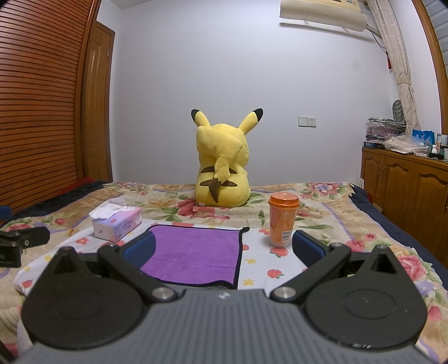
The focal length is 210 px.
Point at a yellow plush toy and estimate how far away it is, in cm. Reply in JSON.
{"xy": [223, 183], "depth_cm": 85.4}
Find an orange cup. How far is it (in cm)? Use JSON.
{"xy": [283, 203], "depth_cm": 50.0}
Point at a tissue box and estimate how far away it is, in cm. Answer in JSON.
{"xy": [111, 229], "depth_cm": 51.4}
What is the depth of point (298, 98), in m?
1.698
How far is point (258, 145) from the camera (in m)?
1.838
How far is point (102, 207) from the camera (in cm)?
57.8
